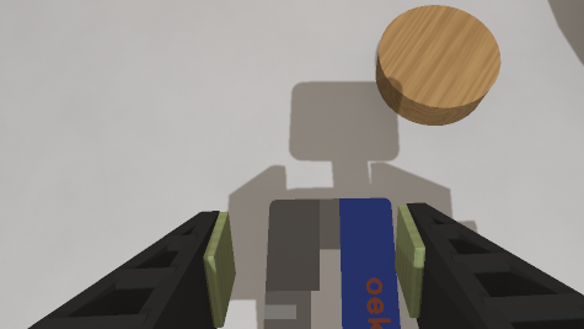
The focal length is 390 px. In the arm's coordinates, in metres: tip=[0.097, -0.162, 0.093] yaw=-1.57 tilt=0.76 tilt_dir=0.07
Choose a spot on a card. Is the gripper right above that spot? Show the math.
Card: pixel (333, 323)
Going straight down, the gripper lands at: (328, 261)
Error right in the image ~ 0.001 m
Error up in the image ~ -0.024 m
Image right, in the arm's axes = (cos(yaw), sin(yaw)) = (cos(-1.57), sin(-1.57)) = (0.001, -1.000)
Image up, in the arm's axes = (-sin(yaw), cos(yaw)) = (1.000, 0.001)
Move = error right * image right + error up * image up = 0.001 * (0.001, -1.000) + (-0.024) * (1.000, 0.001) = (-0.024, -0.001) m
Target = tip + move = (0.097, -0.162) + (-0.024, -0.001) = (0.073, -0.163) m
Distance to move = sqrt((-0.024)**2 + (-0.001)**2) = 0.024 m
Lined up (within 0.02 m)? 0.024 >= 0.02, so no
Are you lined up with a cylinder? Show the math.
Cylinder: pixel (435, 65)
Going straight down, the gripper lands at: (328, 261)
Error right in the image ~ 0.053 m
Error up in the image ~ 0.079 m
Image right, in the arm's axes = (cos(yaw), sin(yaw)) = (cos(-1.57), sin(-1.57)) = (0.001, -1.000)
Image up, in the arm's axes = (-sin(yaw), cos(yaw)) = (1.000, 0.001)
Move = error right * image right + error up * image up = 0.053 * (0.001, -1.000) + 0.079 * (1.000, 0.001) = (0.079, -0.053) m
Target = tip + move = (0.097, -0.162) + (0.079, -0.053) = (0.176, -0.215) m
Distance to move = sqrt(0.079**2 + (-0.053)**2) = 0.095 m
Lined up (within 0.02 m)? 0.095 >= 0.02, so no
